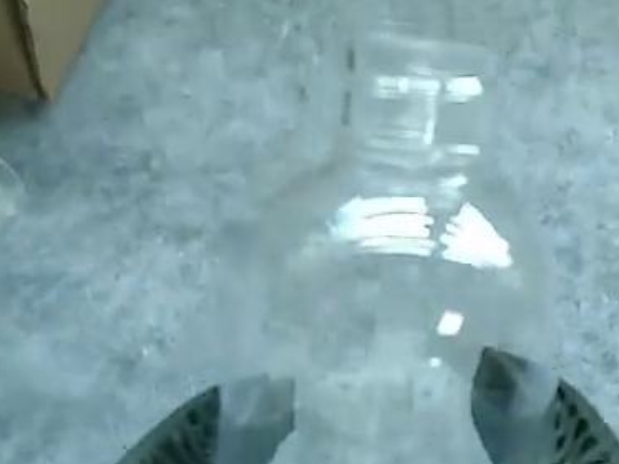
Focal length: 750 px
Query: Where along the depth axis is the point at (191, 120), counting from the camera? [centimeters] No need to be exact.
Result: Approximately 21 centimeters
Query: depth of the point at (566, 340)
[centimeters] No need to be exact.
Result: Approximately 18 centimeters
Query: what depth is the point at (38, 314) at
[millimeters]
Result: Approximately 178 millimeters
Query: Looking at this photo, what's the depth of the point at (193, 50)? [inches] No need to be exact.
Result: Approximately 8 inches
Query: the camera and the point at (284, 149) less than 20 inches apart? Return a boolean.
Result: True
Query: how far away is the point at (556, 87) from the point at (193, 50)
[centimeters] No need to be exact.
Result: Approximately 11 centimeters
